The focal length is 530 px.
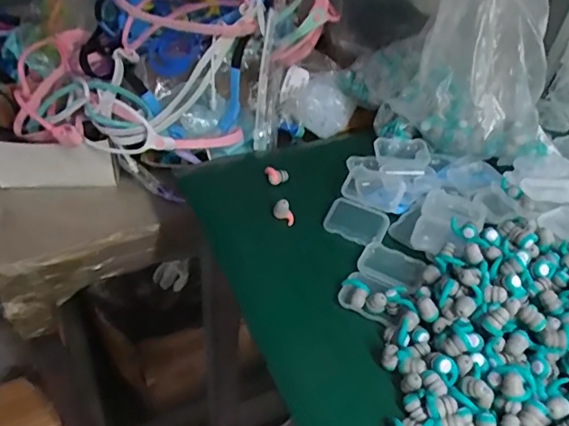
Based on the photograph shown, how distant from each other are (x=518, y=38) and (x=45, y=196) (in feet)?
1.78

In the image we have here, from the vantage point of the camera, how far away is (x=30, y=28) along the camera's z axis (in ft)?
2.09

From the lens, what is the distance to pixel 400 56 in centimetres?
61.1

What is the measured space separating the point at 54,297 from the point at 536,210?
1.636ft

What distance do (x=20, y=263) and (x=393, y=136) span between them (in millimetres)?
404

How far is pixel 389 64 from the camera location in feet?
1.95

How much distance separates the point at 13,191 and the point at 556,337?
560mm

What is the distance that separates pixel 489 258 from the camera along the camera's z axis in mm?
420

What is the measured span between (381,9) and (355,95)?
0.11 meters

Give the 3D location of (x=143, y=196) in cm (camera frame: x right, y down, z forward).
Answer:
(-16.5, -1.9, 61.7)

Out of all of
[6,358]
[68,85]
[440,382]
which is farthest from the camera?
[6,358]

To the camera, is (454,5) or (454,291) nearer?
(454,291)

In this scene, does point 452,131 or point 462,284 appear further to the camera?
point 452,131

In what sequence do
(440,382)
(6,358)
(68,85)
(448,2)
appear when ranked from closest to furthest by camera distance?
(440,382) → (448,2) → (68,85) → (6,358)

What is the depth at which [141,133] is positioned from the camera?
55.1 cm

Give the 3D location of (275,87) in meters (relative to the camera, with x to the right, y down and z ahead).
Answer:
(-0.010, -0.141, 0.599)

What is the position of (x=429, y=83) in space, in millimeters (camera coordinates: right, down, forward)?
(149, -133, 544)

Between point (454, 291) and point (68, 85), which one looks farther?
point (68, 85)

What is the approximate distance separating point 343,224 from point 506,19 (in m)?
0.27

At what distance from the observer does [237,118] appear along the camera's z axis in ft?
2.03

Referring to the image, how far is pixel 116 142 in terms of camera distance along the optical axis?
0.56m

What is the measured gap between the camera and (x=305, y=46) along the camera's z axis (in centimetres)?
62.9

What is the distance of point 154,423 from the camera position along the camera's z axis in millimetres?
967
